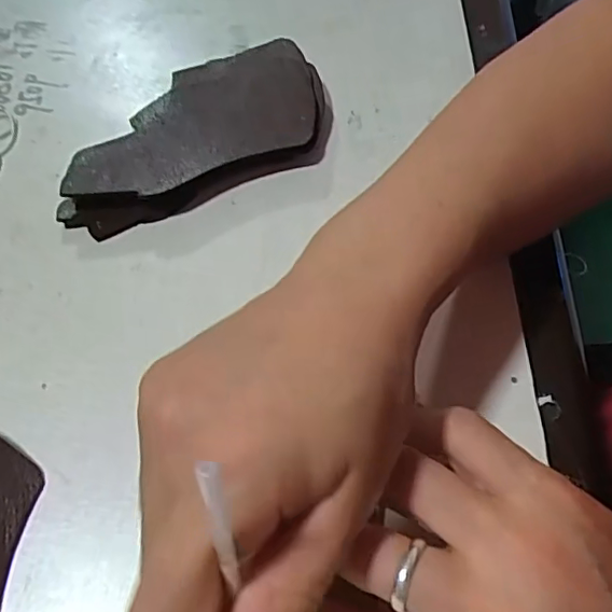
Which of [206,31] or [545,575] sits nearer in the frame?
[545,575]

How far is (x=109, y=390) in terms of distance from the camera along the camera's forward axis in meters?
0.270

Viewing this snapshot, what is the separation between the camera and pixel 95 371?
10.84 inches

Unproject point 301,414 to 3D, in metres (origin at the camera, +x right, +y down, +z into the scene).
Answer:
(-0.001, 0.028, 0.155)

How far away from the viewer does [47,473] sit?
25.0 centimetres

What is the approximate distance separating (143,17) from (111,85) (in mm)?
77

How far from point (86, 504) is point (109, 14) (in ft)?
1.158

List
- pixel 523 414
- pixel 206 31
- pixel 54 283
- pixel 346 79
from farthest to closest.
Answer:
pixel 206 31, pixel 346 79, pixel 54 283, pixel 523 414

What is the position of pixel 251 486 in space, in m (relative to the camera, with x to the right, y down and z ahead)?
(-0.013, 0.043, 0.146)

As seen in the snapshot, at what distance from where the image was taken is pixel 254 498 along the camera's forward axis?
14.5 centimetres

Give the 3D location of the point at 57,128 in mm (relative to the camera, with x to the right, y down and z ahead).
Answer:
(-151, -108, 369)

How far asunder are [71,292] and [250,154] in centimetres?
11.7

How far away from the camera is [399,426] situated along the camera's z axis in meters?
0.176

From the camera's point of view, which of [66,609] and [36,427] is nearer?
[66,609]

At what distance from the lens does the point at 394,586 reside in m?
0.175

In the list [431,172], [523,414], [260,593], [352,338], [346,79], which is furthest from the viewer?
[346,79]

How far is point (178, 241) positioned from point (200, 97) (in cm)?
9.4

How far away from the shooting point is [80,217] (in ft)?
1.054

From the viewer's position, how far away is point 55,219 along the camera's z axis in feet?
1.053

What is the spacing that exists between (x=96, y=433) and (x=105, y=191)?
0.421 feet

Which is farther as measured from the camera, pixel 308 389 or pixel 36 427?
pixel 36 427

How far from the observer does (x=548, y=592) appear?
165mm

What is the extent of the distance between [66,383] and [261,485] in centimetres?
15.9
